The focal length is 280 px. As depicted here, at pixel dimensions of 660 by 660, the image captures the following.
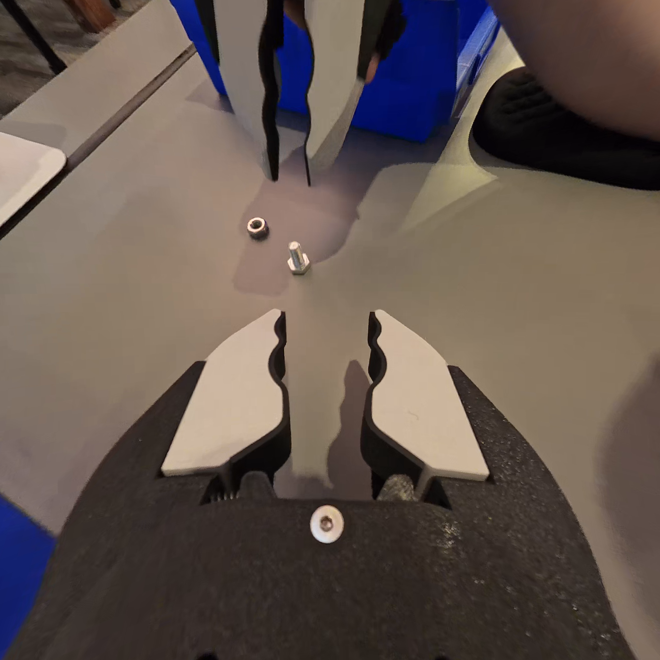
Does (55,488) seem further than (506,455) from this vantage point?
Yes

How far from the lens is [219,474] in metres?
0.061

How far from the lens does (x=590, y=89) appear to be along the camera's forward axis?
0.697ft

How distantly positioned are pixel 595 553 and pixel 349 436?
0.468 feet

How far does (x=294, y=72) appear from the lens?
0.888 ft

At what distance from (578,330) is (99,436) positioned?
34.5 cm

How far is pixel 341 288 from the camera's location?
0.224m

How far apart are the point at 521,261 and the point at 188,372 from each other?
0.807 feet

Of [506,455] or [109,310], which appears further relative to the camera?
[109,310]

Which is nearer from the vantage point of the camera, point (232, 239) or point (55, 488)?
point (55, 488)

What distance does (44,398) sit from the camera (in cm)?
21.0

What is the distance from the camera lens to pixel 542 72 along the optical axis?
0.219m

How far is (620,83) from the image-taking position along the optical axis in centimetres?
20.2

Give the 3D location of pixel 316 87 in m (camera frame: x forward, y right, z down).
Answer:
(0.135, -0.007, -0.118)

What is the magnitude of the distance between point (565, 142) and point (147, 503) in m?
0.357

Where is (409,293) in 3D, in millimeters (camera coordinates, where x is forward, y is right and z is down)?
(217, 63, -29)

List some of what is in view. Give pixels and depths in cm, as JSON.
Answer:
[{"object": "small hex nut", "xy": [257, 228], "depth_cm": 24.4}, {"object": "bolt", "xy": [298, 260], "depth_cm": 22.1}, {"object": "plain grey table", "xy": [464, 285], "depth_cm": 21.5}]

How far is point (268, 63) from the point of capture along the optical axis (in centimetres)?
14.0
